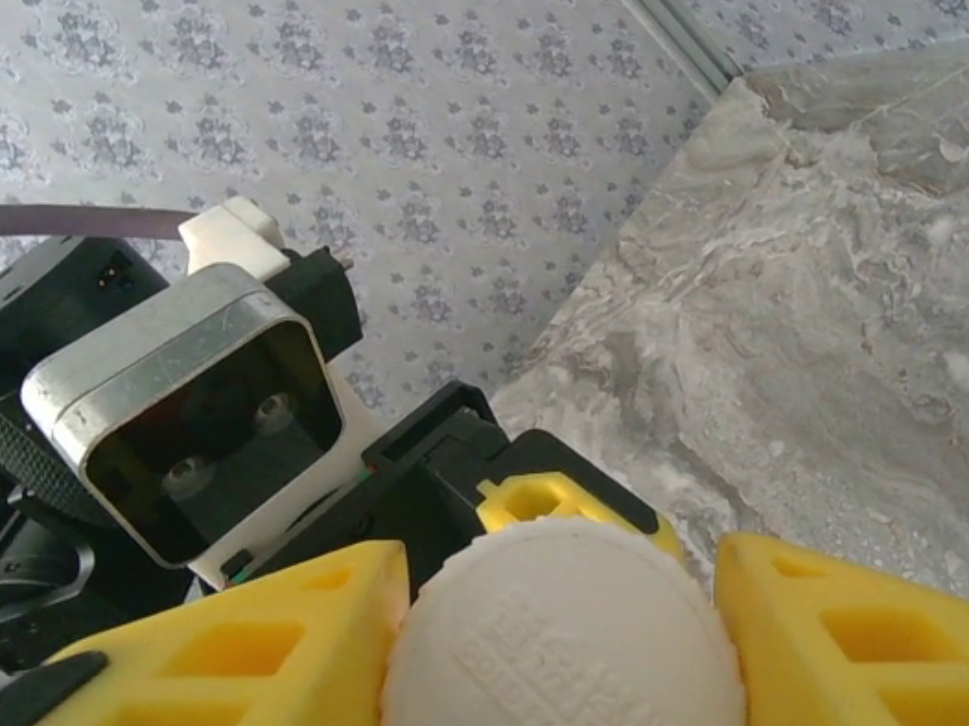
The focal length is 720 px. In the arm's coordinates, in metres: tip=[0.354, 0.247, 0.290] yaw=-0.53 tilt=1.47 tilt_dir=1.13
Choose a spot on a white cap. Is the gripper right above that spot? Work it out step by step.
White cap: at (562, 631)
Where the gripper would land: (563, 573)
Offset right in the image ≈ 0.003 m
Offset up in the image ≈ -0.012 m
Image right, in the arm's axes = (cos(yaw), sin(yaw)) = (cos(-0.53), sin(-0.53)) = (0.863, -0.506)
Image up, in the arm's axes = (-sin(yaw), cos(yaw)) = (0.506, 0.863)
Move = offset right × image right + offset up × image up = 0.003 × (0.863, -0.506) + (-0.012) × (0.506, 0.863) = (-0.003, -0.012) m
Goal = tip + move = (0.354, 0.247) + (-0.003, -0.012) = (0.351, 0.235) m
Distance to move = √((-0.003)² + (-0.012)²) = 0.012 m
Lined up (within 0.02 m)? 0.012 < 0.02, so yes
